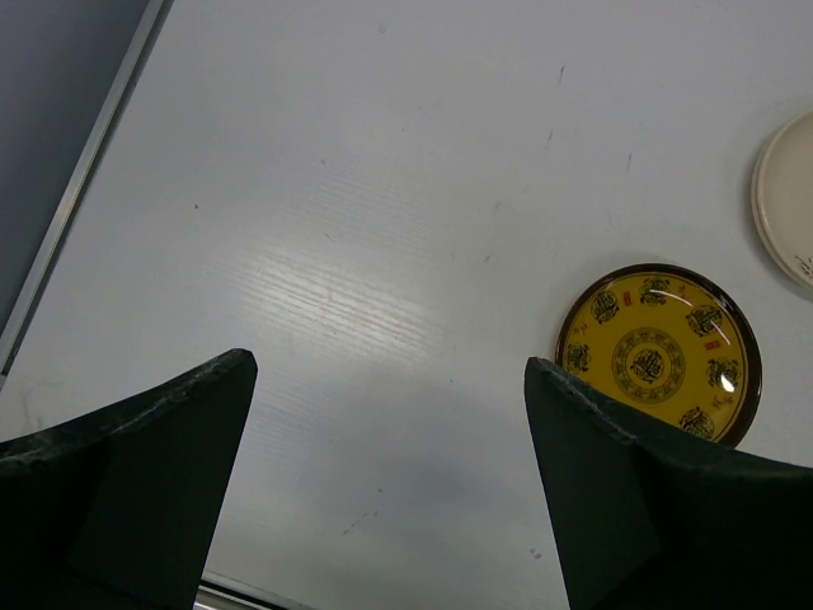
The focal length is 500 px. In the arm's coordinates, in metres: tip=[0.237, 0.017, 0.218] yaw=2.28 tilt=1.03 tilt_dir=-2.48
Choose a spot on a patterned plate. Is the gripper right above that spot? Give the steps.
Patterned plate: pixel (653, 336)
Spot straight below the gripper: (377, 374)
Offset right in the image ≈ 0.199 m
Offset up in the image ≈ 0.029 m
Image right, in the arm's axes = (cos(yaw), sin(yaw)) = (cos(2.28), sin(2.28)) = (-0.651, 0.759)
Image up, in the arm's axes = (-sin(yaw), cos(yaw)) = (-0.759, -0.651)
Move = offset right × image right + offset up × image up = 0.199 × (-0.651, 0.759) + 0.029 × (-0.759, -0.651) = (-0.152, 0.132) m
New position = tip + move = (0.237, 0.017) + (-0.152, 0.132) = (0.085, 0.149) m
Length of the move = √((-0.152)² + 0.132²) = 0.201 m
Lined up (within 0.02 m)? 0.201 ≥ 0.02, so no
